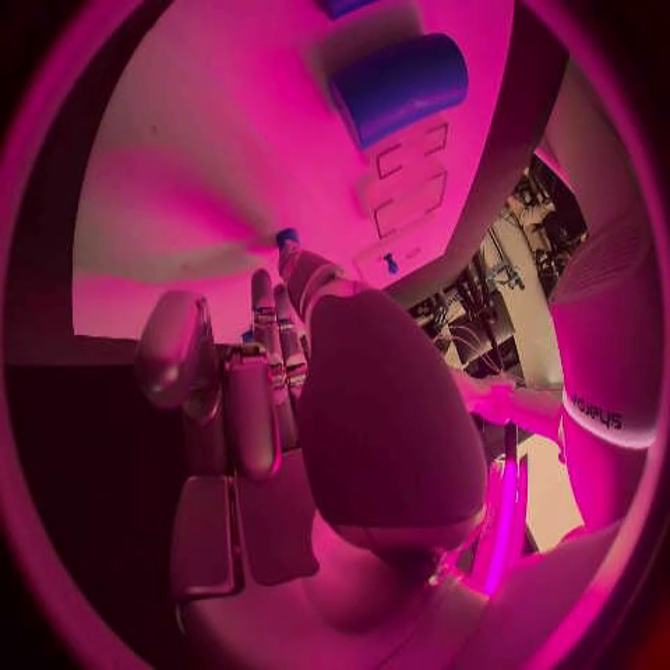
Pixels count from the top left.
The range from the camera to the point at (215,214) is 93 millimetres.
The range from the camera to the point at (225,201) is 90 millimetres.
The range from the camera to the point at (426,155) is 100 millimetres.
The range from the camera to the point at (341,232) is 164 millimetres.
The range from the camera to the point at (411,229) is 196 millimetres.
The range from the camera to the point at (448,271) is 461 millimetres.
